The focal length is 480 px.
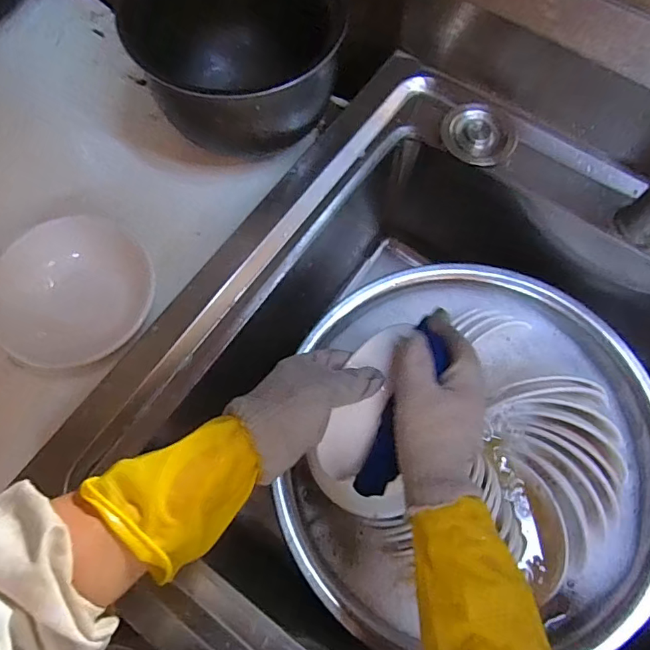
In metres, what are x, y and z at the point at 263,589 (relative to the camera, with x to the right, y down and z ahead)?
(-0.081, 0.349, 0.630)

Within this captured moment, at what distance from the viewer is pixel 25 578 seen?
10.13 inches

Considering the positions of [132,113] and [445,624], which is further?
[132,113]

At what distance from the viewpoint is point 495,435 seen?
585 millimetres

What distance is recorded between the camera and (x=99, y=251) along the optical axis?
1.727ft

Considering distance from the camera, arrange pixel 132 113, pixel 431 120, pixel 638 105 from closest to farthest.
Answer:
1. pixel 638 105
2. pixel 431 120
3. pixel 132 113

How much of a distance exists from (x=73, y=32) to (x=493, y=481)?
2.698ft

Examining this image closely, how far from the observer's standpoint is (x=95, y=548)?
0.967 ft

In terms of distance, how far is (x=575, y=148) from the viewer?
0.548 meters

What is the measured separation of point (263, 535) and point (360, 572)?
17.1 cm

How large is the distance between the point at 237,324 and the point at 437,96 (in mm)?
364

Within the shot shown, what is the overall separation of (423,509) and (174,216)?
1.395ft

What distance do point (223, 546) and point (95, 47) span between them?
0.720m

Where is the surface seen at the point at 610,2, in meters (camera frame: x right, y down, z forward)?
(0.273, -0.308, 0.455)

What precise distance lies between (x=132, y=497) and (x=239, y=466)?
74 mm

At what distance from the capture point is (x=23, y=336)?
1.697 ft

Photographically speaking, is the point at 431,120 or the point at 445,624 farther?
the point at 431,120

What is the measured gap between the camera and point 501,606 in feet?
1.000

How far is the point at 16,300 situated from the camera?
1.702ft

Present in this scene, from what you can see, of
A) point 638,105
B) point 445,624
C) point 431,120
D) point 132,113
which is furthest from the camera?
point 132,113

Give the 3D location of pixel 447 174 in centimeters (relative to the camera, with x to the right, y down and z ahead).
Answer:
(24.4, -30.1, 95.3)

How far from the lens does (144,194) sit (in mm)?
589

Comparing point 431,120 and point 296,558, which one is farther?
point 431,120
